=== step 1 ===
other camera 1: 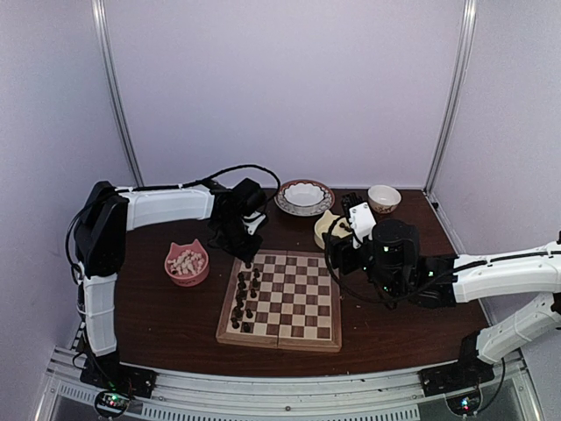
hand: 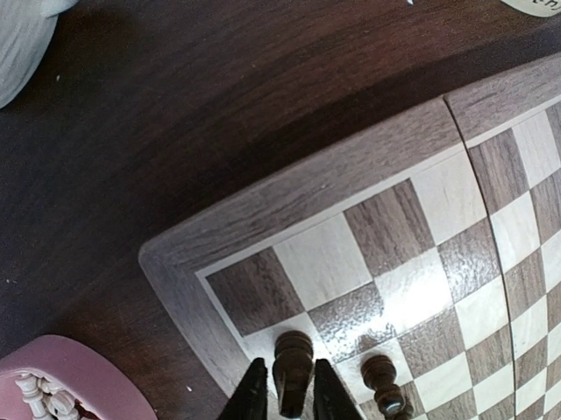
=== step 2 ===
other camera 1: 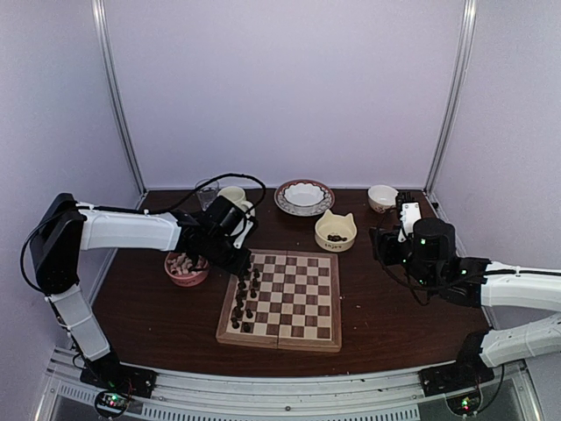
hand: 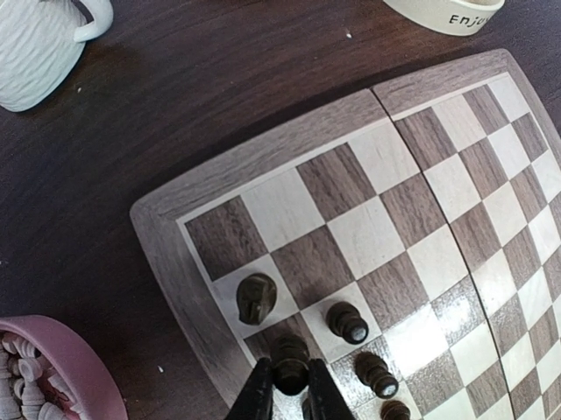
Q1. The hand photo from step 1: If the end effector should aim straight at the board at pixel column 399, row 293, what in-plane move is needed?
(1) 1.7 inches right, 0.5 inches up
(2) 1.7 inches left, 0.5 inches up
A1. (1) 1.7 inches right, 0.5 inches up

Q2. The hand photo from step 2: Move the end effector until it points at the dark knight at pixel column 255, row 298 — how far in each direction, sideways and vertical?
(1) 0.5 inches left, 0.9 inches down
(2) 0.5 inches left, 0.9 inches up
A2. (2) 0.5 inches left, 0.9 inches up

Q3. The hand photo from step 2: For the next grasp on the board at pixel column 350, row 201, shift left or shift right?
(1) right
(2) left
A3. (1) right

